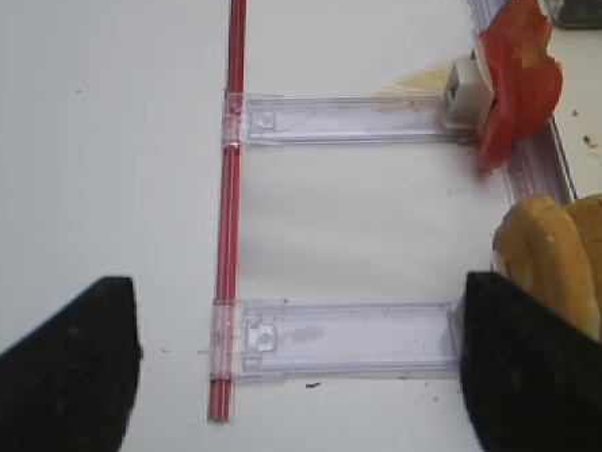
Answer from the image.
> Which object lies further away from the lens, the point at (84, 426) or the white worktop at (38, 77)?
The white worktop at (38, 77).
